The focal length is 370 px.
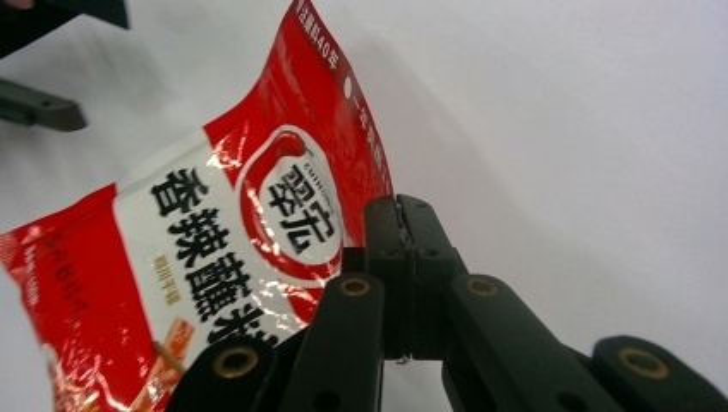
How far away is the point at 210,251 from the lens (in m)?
0.181

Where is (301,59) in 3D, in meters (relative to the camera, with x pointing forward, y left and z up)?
(0.181, 0.030, 0.071)

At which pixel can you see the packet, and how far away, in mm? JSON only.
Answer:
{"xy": [213, 249], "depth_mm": 182}

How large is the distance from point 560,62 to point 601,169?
0.062 metres

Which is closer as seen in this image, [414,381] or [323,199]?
[414,381]

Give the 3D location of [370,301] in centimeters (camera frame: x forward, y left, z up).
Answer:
(6.9, -0.1, -1.8)

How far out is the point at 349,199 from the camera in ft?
0.561

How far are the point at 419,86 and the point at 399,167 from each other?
49mm

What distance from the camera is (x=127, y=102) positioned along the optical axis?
241 mm

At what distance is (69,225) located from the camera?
7.76 inches

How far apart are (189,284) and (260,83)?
117mm

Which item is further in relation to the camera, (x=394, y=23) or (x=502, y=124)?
(x=394, y=23)

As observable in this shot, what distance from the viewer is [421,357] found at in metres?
0.081

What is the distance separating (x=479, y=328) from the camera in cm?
6.1

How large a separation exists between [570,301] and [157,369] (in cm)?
17.4

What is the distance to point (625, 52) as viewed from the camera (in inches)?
7.29

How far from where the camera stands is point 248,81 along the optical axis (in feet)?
0.746

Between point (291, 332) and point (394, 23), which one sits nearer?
point (291, 332)
